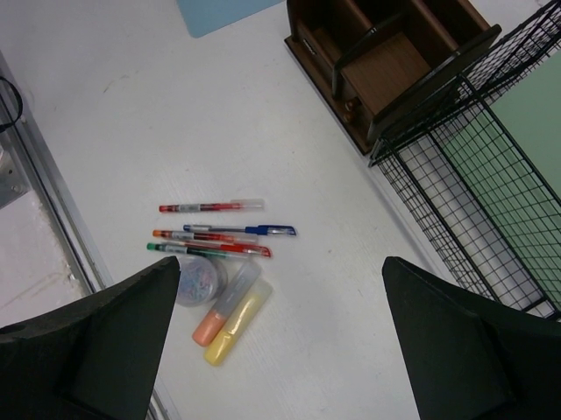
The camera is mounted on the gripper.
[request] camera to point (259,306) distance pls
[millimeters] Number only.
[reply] 428
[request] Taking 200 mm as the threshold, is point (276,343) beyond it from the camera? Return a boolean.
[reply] true
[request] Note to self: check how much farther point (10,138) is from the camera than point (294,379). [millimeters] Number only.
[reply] 90
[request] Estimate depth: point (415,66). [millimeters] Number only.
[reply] 365
